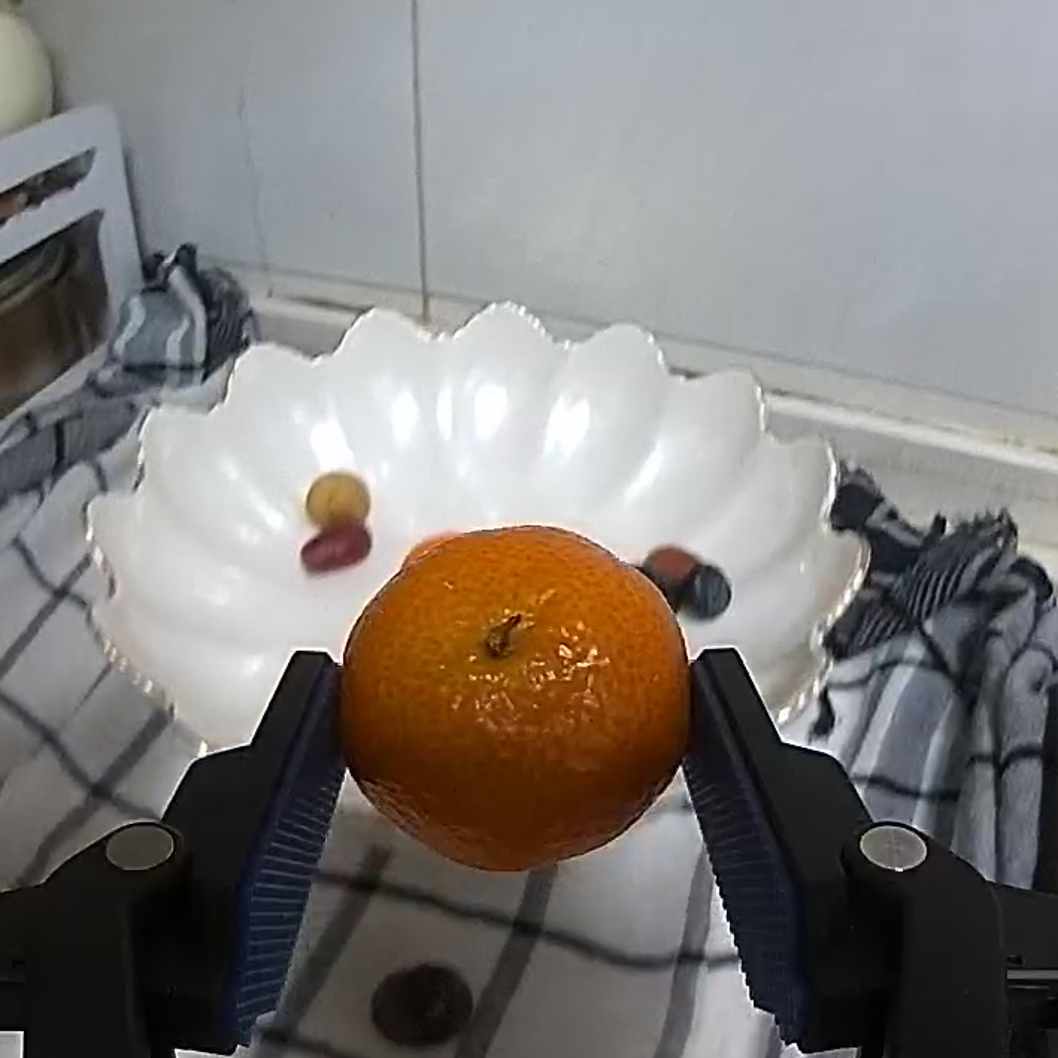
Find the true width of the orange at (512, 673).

4.2 centimeters or so.

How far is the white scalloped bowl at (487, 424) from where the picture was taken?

Estimated at 43.5 centimeters.

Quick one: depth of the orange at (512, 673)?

Approximately 10.2 centimeters.

